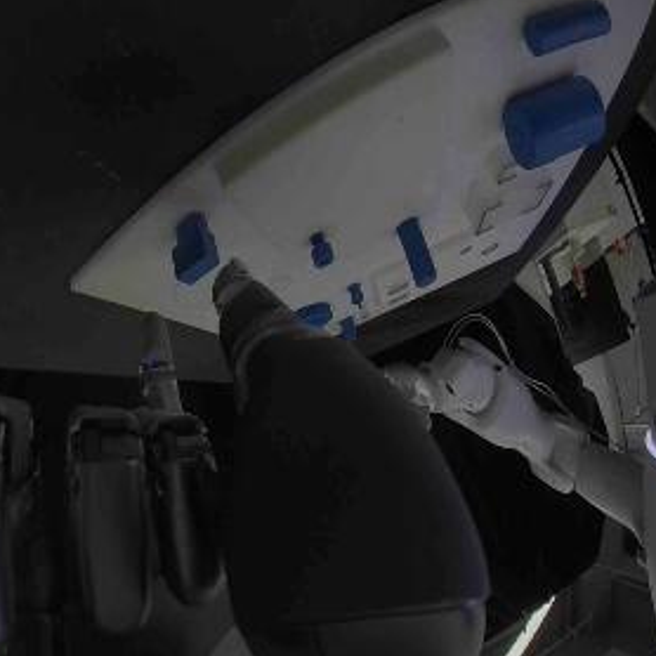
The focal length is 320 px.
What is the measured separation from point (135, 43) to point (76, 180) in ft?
0.196

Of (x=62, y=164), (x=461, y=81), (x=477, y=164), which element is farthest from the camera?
(x=477, y=164)

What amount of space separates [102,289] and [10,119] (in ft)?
0.369

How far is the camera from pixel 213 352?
1.197 feet

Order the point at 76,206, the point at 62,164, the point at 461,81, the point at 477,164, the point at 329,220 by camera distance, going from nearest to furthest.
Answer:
the point at 62,164 → the point at 76,206 → the point at 461,81 → the point at 329,220 → the point at 477,164

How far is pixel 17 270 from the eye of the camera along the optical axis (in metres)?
0.118

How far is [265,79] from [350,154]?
1.85 inches

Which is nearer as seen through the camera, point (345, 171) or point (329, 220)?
point (345, 171)

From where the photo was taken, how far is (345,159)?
14.6 centimetres

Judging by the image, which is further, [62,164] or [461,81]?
[461,81]

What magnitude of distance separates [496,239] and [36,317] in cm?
44.4

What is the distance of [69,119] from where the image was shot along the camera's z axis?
0.276ft

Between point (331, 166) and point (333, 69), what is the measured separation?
0.037 metres

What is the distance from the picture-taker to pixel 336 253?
22.8 centimetres

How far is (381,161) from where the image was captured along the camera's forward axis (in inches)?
6.22

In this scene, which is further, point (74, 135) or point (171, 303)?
point (171, 303)

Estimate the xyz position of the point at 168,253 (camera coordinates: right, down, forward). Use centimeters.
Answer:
(-9.2, -3.8, 16.9)

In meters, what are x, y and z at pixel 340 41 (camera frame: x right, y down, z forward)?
(0.012, -0.095, 0.116)

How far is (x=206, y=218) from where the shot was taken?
159 millimetres

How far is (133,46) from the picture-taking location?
8.0 centimetres

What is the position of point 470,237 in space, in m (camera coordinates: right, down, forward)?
(0.150, -0.075, 0.319)

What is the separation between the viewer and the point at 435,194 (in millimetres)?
208

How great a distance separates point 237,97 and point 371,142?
0.062 metres
